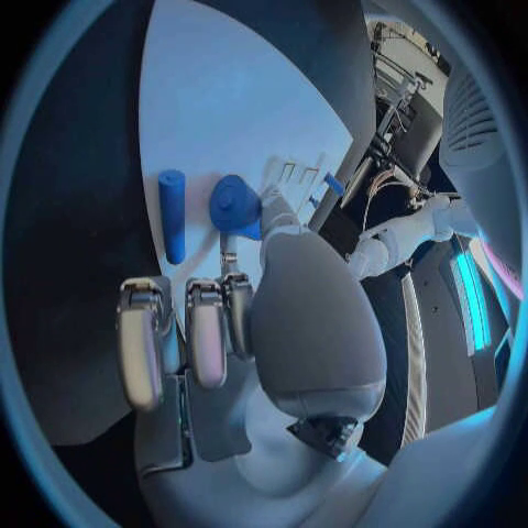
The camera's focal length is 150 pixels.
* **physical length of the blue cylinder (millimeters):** 48
